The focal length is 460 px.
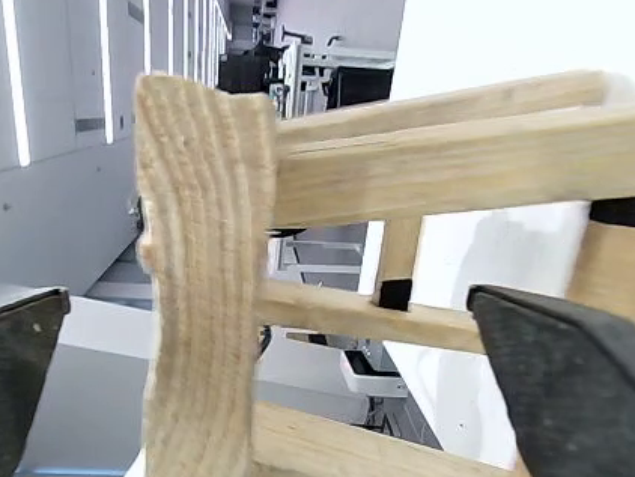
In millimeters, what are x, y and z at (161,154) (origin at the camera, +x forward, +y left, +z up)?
(94, 33, 18)

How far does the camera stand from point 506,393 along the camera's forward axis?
8.8cm

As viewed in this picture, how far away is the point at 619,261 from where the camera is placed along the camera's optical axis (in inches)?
5.96

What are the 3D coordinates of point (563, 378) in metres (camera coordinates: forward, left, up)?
(0.072, -0.037, -0.021)

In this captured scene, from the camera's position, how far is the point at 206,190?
3.74 inches

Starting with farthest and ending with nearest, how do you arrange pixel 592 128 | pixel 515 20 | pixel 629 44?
pixel 515 20, pixel 629 44, pixel 592 128

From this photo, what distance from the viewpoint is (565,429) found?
0.071 metres

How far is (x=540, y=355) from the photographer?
7.8 cm

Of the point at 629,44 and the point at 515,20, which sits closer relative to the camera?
the point at 629,44

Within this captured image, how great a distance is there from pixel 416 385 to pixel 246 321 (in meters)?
0.492

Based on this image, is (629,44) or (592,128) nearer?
(592,128)

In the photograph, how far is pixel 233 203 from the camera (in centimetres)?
9.6

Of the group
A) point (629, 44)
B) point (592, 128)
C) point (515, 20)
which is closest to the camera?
point (592, 128)

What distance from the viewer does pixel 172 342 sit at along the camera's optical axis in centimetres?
10.2

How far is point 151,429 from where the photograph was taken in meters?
0.104

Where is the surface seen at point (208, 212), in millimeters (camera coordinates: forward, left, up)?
(95, 23, 5)

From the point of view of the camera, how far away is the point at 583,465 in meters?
0.066

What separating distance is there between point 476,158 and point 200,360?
0.091 m

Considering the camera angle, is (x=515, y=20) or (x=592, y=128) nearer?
(x=592, y=128)

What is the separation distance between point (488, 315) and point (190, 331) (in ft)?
0.208

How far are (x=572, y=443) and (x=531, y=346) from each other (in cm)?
1.6

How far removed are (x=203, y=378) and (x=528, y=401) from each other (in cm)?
6.7
